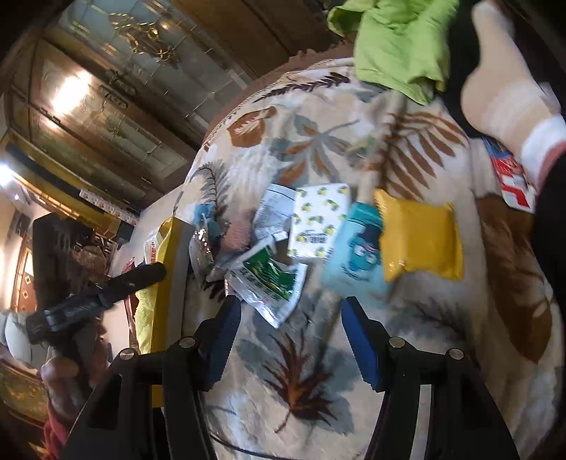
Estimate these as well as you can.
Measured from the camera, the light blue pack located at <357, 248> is 15.8 centimeters away.
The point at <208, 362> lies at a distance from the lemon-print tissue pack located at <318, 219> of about 15.1 centimeters.
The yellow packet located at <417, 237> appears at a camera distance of 12.5 centimeters.
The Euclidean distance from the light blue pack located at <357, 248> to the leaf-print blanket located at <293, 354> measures 11.2 centimeters.
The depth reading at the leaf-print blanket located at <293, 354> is 18.4 centimeters.
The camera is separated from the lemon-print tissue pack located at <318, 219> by 19.2 centimeters.
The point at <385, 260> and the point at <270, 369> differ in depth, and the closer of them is the point at <385, 260>.
